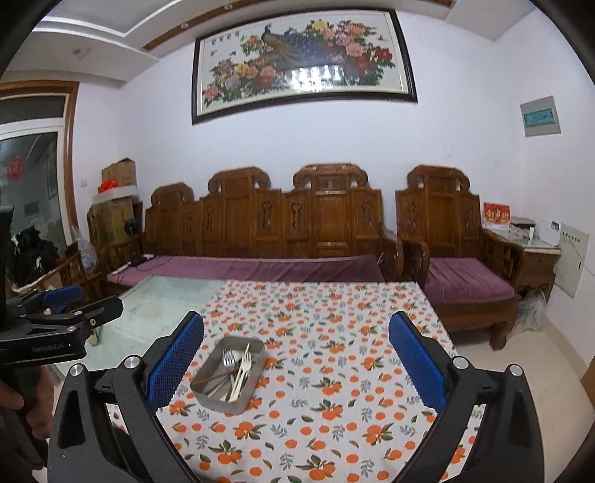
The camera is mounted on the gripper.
How far is the spot at pixel (x=235, y=278) located from the spot at pixel (x=351, y=280), in cm?
=> Best guess: 67.2 cm.
Which is closer: the spot at pixel (x=351, y=280), the spot at pixel (x=255, y=330)?
=> The spot at pixel (x=255, y=330) is closer.
The spot at pixel (x=237, y=300) or the spot at pixel (x=307, y=405): which one is farther away from the camera?
=> Looks like the spot at pixel (x=237, y=300).
How far away from the viewer does the spot at pixel (x=277, y=93) sit, in cm?
=> It's about 142.0 cm away.
Checking: how far is the spot at pixel (x=402, y=265) from my camera right now, in cm?
=> Roughly 93.8 cm.
Say how far the spot at pixel (x=307, y=405) is from the spot at pixel (x=402, y=265). Answer in cm.
=> About 74.6 cm.
